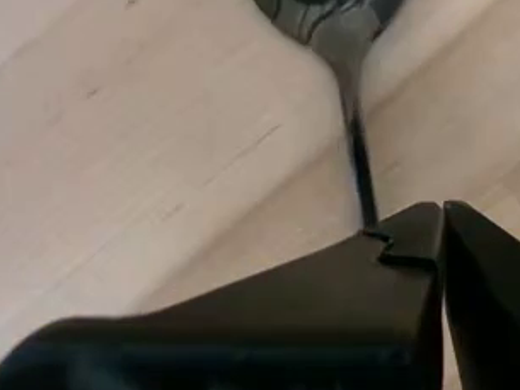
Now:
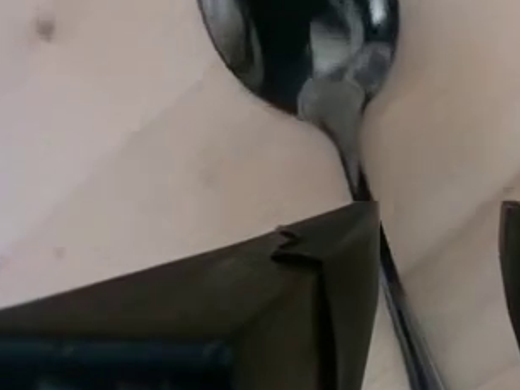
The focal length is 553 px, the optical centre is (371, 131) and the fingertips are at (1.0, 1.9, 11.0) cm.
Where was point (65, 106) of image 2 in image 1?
out of view
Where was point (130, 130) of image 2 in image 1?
[26, 37]
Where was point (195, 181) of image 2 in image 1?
[80, 93]
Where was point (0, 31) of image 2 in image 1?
out of view
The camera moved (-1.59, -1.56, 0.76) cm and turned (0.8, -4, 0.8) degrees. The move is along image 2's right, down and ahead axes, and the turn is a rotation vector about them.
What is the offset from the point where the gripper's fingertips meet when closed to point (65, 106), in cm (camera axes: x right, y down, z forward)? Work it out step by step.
Same point in image 1: out of view, so can't triangulate
Depth by eye ~ 10.4 cm
Right of the camera = (x - centre x) * depth / focal length = (65 - 371) * 10.4 / 553 = -5.8 cm
Down from the camera = (y - centre y) * depth / focal length = (106 - 131) * 10.4 / 553 = -0.5 cm
Offset = (right, down, depth) - fingertips = (-5.8, -0.5, 10.4) - (1.0, 1.9, 11.0) = (-6.8, -2.4, -0.6) cm
If I closed now, would that point be between the fingertips? no
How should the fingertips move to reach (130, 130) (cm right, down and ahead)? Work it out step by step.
Same point in image 1: (26, 37)
Lens distortion: small
With the camera's turn undone = (26, 37) rotated by (-0.8, 4, -0.8) degrees = (77, 53)
Disparity in y = 53 - 130 = -77 px
Pixels from centre = 53 - 131 = -78 px
Depth = (focal length * move down - pixels from centre * move ahead) / disparity = (553 * (-1.56) - (-78) * 0.76) / (-77) = (-862.68 - (-59.28)) / (-77) = -803.4 / (-77) = 10.4 cm
Right of the camera = (x - centre x) * depth / focal length = (130 - 371) * 10.4 / 553 = -4.5 cm
Down from the camera = (y - centre y) * depth / focal length = (130 - 131) * 10.4 / 553 = 0.0 cm
Offset = (right, down, depth) - fingertips = (-4.5, 0.0, 10.4) - (1.0, 1.9, 11.0) = (-5.5, -1.9, -0.6) cm
If I closed now, would that point be between the fingertips? no
